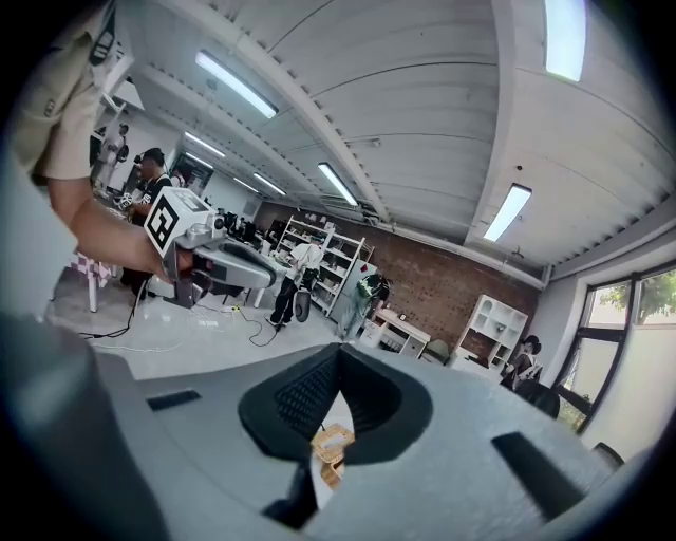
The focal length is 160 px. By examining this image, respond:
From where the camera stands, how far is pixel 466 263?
2823 millimetres

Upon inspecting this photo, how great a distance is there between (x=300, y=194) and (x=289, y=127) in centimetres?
305.2

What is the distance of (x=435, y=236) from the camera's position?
3.452 m

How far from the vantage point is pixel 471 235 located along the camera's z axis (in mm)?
2289

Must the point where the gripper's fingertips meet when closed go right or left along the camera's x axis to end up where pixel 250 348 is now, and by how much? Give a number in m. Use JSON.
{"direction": "left", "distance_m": 1.002}

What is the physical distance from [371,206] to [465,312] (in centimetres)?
324.6

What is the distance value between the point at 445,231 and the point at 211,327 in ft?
14.565

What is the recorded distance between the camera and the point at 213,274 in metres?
0.175

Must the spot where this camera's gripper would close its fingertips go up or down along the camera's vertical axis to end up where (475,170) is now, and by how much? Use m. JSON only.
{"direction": "up", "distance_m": 1.148}

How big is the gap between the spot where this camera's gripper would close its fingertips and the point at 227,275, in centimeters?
16.0

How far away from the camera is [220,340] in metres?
1.403

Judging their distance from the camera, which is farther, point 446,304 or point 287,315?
point 446,304

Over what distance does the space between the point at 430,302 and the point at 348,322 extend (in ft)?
5.873

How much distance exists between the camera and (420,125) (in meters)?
1.216

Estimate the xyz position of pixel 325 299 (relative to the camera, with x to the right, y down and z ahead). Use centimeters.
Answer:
(-32.5, 83.7, 386.2)

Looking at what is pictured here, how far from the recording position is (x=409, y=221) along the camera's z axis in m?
3.660

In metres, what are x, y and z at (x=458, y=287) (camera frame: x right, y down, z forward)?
(2.459, 0.461, 2.812)

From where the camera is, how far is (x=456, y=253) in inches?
111.88

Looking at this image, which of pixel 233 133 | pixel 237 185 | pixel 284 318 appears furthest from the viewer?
pixel 237 185

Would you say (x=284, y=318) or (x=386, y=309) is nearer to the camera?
(x=284, y=318)

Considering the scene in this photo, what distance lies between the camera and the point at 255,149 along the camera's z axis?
129.00 inches

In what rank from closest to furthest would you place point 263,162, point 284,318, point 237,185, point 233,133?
point 284,318
point 233,133
point 263,162
point 237,185

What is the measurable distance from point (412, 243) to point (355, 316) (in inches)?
84.79

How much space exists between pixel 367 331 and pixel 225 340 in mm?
2524

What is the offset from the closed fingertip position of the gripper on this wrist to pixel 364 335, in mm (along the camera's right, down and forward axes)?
(541, 1393, 3011)

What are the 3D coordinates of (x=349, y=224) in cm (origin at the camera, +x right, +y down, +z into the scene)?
(29.7, -121.8, 464.3)
